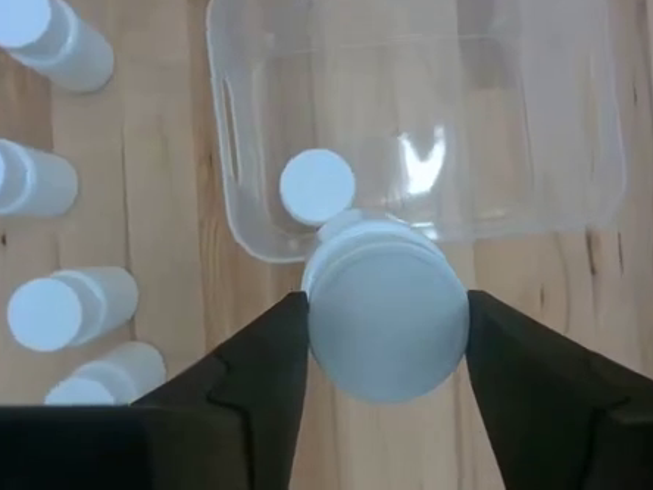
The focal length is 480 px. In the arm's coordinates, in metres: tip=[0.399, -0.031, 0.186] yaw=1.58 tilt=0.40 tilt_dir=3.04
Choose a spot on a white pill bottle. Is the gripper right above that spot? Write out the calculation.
White pill bottle: at (386, 311)
Spot straight below the gripper: (385, 311)
Gap right in the image ≈ -0.001 m
Gap up in the image ≈ 0.001 m
Image right, in the arm's axes = (cos(yaw), sin(yaw)) = (cos(1.58), sin(1.58)) = (-0.009, 1.000)
Image up, in the arm's axes = (-sin(yaw), cos(yaw)) = (-1.000, -0.009)
Move = gap right * image right + gap up * image up = -0.001 * (-0.009, 1.000) + 0.001 * (-1.000, -0.009) = (-0.001, -0.001) m
Target = tip + move = (0.399, -0.031) + (-0.001, -0.001) = (0.398, -0.032) m
Distance to move = sqrt((-0.001)^2 + (-0.001)^2) = 0.001 m
Lined up (within 0.02 m)? 0.001 < 0.02, so yes
